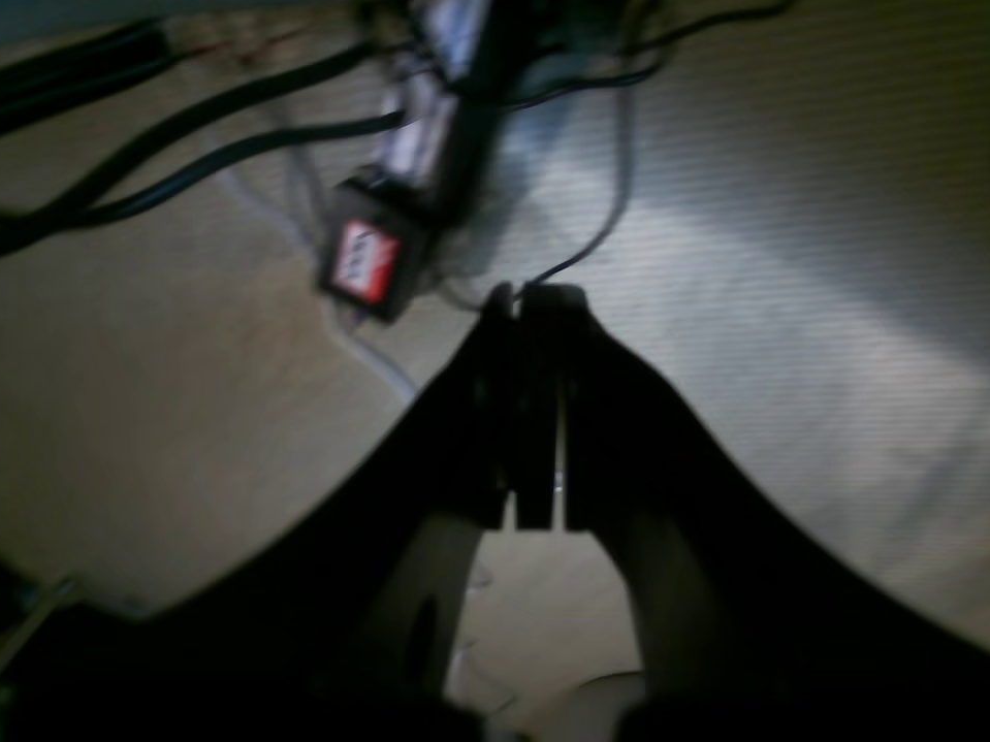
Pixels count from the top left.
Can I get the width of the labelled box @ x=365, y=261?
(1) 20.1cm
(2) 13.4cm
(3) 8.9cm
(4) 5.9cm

(3) 8.9cm

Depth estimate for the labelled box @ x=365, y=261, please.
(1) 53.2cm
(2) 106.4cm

(1) 53.2cm

